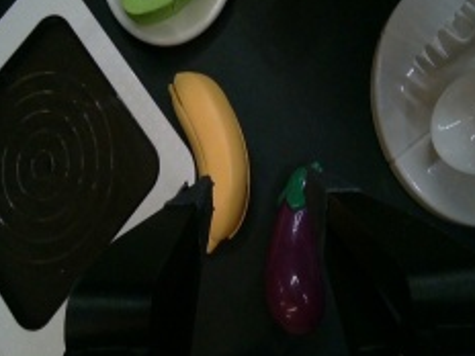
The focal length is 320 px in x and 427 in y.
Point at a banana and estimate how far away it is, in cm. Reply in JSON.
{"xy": [213, 131], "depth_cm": 20.3}
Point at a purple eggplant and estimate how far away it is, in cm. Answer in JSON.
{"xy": [295, 279], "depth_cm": 19.0}
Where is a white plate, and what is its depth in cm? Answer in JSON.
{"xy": [191, 21], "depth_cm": 22.9}
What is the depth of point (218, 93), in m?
0.209
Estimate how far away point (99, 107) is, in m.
0.206
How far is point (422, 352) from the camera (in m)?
0.068
